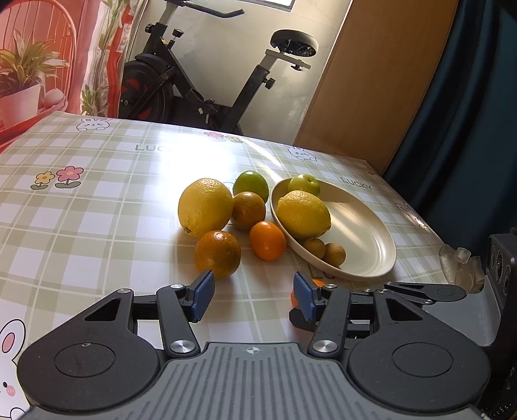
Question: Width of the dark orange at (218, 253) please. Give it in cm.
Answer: 3.9

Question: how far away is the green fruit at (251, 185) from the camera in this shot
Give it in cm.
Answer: 28.5

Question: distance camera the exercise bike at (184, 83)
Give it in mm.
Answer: 964

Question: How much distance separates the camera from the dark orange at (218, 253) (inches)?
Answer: 7.5

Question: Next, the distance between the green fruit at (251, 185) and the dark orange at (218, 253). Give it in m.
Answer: 0.118

